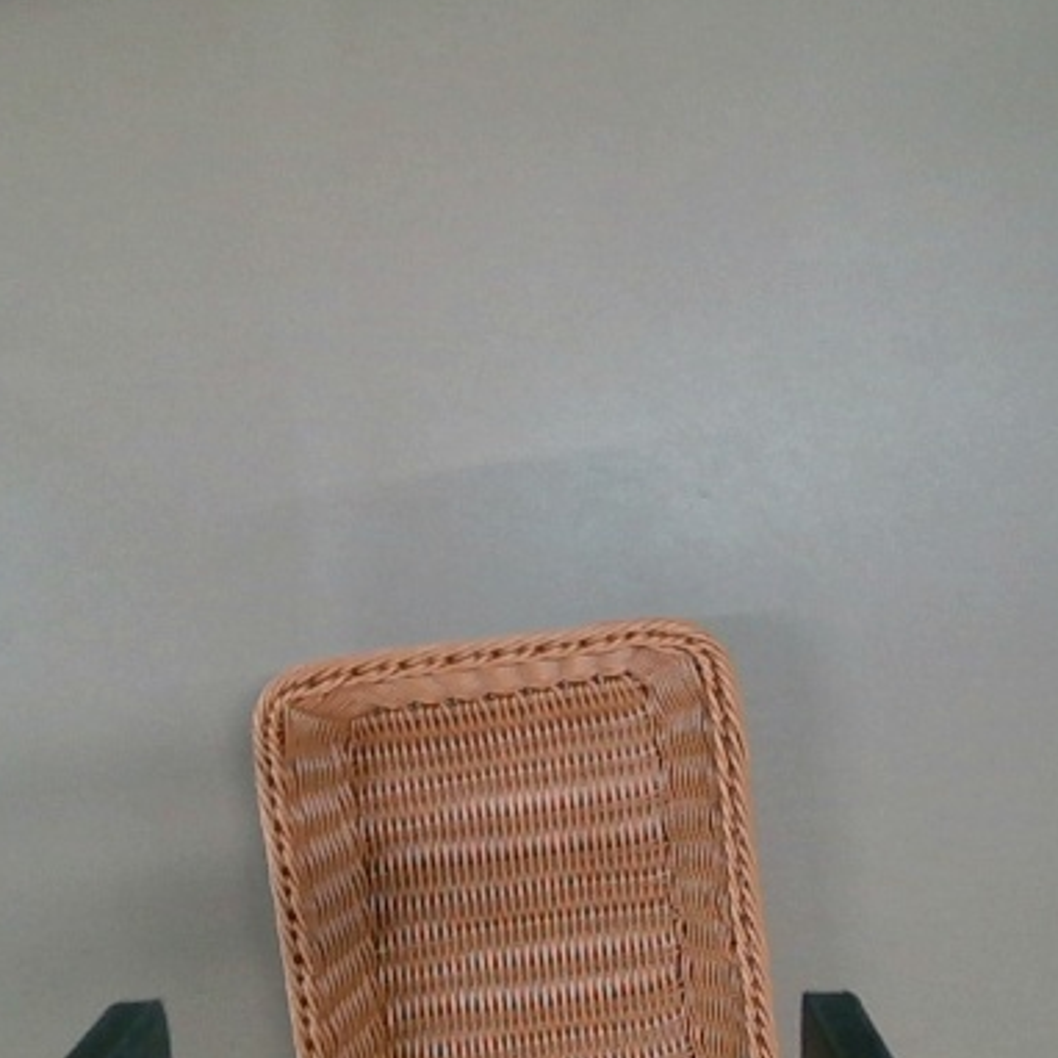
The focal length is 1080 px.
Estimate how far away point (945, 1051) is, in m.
0.608
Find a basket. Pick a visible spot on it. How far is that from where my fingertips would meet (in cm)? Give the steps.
Where the fingertips would meet: at (487, 1015), depth: about 16.4 cm
Basket: at (510, 843), depth: about 59.8 cm
Forward = object depth - fingertip depth = 59.8 - 16.4 = 43.4 cm
Right of the fingertips: about -1.5 cm
Down from the fingertips: about 6.2 cm
Distance = sqrt(forward^2 + right^2 + down^2) = sqrt(43.4^2 + (-1.5)^2 + 6.2^2) = 43.9 cm
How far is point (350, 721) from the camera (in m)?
0.589
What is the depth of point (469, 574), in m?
0.594
